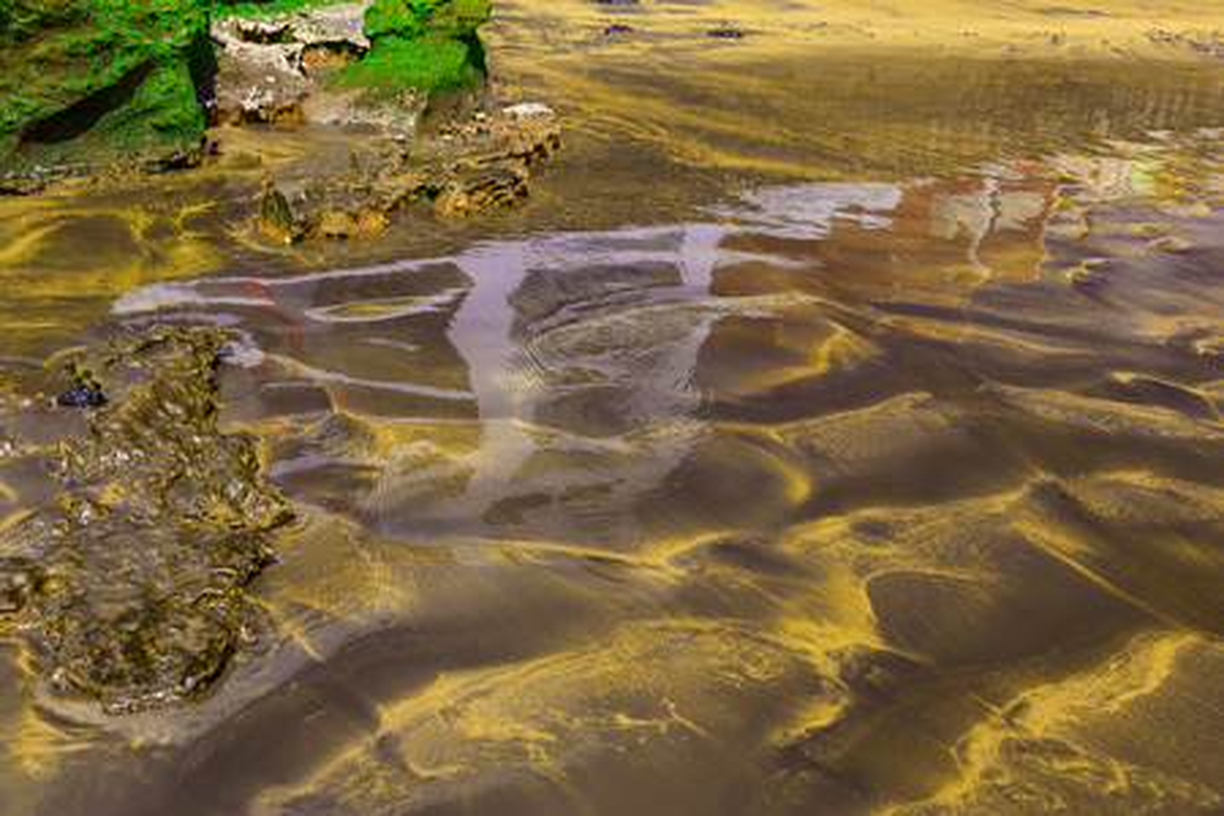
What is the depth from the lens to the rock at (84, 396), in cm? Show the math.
Edges: (56, 398), (106, 399)
Physical size parallel to the image plane ≈ 14.8 cm
Apparent size = sqrt((106 - 56)^2 + (399 - 398)^2) = 50 px
Focal length ≈ 950 px
Depth = focal length * physical size / apparent size = 950 * 14.8 / 50 = 281.2 cm
